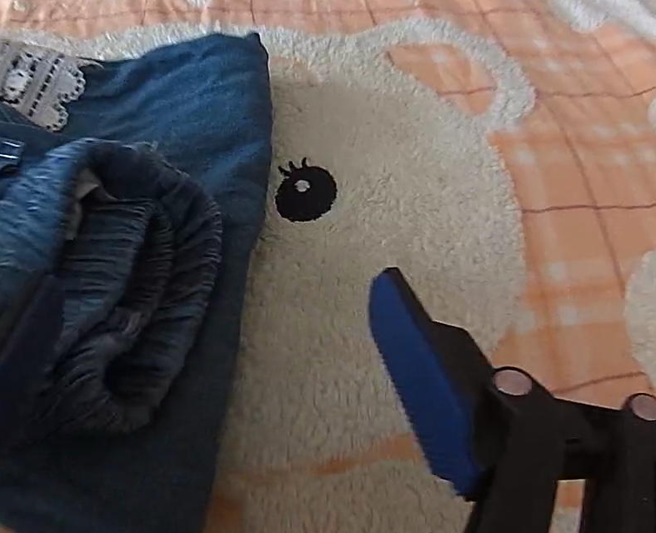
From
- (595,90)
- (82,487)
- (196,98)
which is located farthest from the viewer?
(595,90)

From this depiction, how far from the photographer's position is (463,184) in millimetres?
219

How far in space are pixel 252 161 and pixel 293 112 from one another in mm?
55

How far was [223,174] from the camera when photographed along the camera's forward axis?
0.648 feet

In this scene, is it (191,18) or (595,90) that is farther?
(191,18)

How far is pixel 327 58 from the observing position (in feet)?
0.88

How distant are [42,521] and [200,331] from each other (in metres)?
0.08

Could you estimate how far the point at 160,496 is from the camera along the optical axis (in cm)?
12.5

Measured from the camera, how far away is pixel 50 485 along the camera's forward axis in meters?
0.12

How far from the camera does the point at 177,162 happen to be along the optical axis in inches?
7.94

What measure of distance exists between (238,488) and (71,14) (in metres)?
0.33

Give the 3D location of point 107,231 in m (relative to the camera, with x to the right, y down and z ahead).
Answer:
(-0.067, -0.009, 0.147)

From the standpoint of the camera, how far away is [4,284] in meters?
0.12

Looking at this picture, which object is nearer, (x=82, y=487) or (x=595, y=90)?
(x=82, y=487)

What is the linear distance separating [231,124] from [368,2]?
0.16 metres

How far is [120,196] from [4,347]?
0.09 metres

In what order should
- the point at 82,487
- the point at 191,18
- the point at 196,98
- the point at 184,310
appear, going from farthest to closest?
the point at 191,18 > the point at 196,98 > the point at 184,310 > the point at 82,487

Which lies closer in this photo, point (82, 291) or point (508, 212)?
point (82, 291)

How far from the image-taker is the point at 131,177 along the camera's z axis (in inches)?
5.99

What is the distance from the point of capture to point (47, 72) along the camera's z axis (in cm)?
20.7

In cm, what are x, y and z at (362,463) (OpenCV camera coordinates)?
(1.3, 6.2, 15.3)

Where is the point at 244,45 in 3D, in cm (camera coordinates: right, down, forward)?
(-3.7, -10.2, 22.0)

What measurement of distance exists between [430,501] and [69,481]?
0.10 metres
